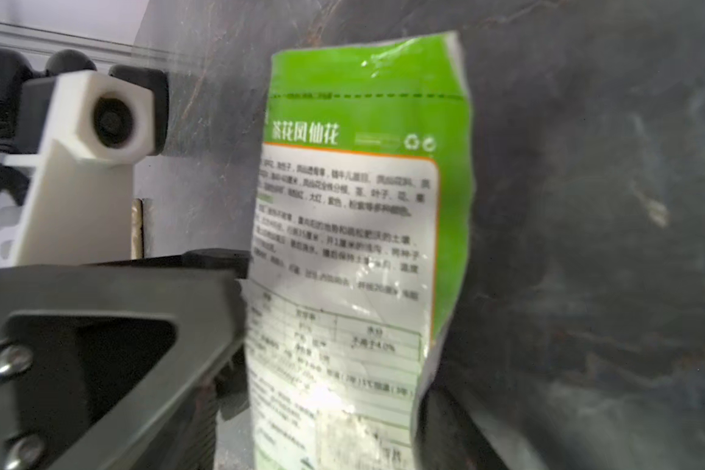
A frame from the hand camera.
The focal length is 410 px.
**Along the hand's own axes, what displacement gets it to the packet seen at 367,181, in m? Count right and up and forward as positive.**
[0.010, 0.049, 0.014]

